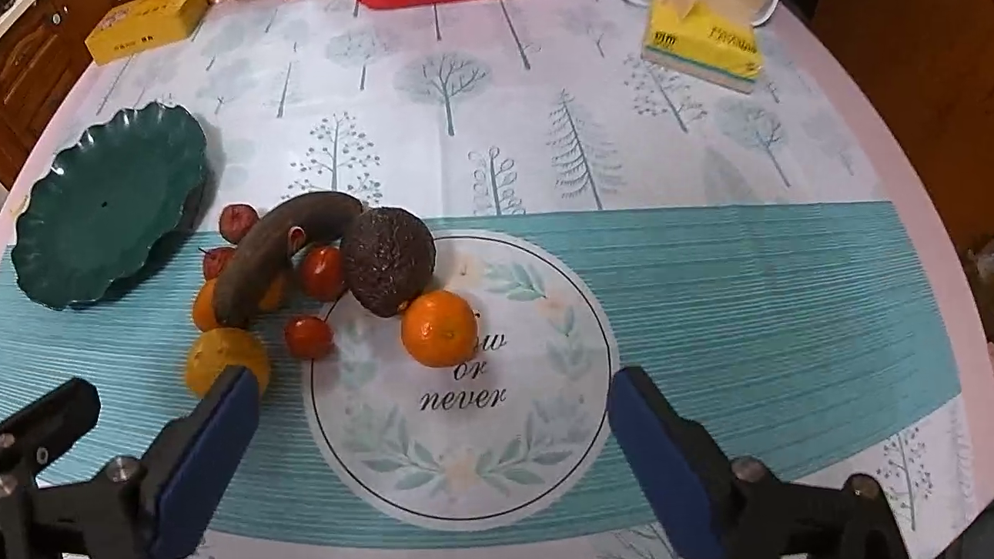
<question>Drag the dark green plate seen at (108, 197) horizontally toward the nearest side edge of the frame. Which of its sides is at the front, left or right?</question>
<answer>Left.</answer>
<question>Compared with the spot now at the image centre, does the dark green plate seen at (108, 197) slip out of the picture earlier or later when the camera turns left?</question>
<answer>Later.</answer>
